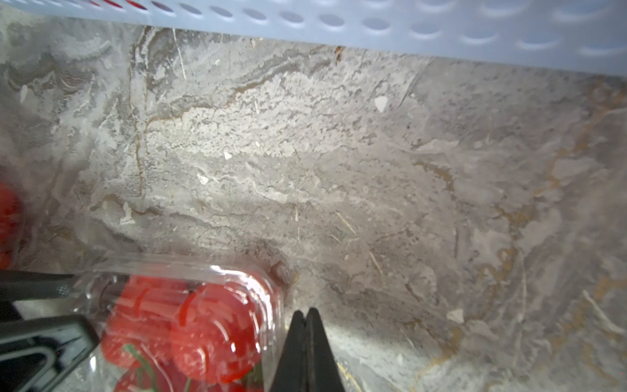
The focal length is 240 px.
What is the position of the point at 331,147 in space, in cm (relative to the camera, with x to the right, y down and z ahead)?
(0.8, -2.1, 10.9)

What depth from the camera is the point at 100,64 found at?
14.2 cm

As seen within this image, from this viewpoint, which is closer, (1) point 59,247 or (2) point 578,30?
(2) point 578,30

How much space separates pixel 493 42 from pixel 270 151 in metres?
0.09

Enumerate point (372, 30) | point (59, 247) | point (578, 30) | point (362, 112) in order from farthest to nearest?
1. point (59, 247)
2. point (362, 112)
3. point (372, 30)
4. point (578, 30)

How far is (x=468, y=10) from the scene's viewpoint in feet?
0.21

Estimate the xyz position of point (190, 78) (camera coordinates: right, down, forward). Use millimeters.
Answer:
(-66, -59, 126)

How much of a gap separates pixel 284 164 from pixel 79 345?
0.12m

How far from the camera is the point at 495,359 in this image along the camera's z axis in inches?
3.96

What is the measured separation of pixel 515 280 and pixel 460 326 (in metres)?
0.03

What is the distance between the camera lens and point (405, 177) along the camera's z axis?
0.10m

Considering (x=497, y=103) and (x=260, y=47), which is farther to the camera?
(x=260, y=47)

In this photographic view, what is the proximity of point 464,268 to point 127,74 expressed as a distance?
199 mm

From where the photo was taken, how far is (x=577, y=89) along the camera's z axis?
0.277ft

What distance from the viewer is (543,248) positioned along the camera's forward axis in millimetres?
92

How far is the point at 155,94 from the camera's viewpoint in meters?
0.13

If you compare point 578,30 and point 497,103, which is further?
point 497,103

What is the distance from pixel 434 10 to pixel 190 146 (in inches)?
4.81

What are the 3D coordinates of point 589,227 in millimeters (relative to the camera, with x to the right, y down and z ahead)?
(97, 10, 88)

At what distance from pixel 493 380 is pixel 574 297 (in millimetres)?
42

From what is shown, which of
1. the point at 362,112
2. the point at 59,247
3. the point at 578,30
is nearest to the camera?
the point at 578,30

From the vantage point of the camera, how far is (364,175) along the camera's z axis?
0.350 feet

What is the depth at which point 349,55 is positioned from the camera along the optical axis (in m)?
0.10
